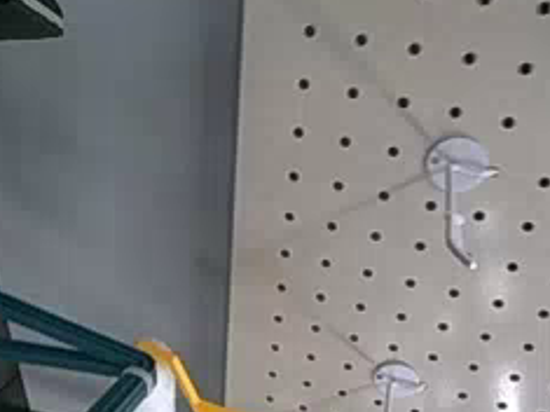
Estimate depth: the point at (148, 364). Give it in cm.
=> 26.5 cm
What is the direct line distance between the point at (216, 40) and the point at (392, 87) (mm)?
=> 123 mm
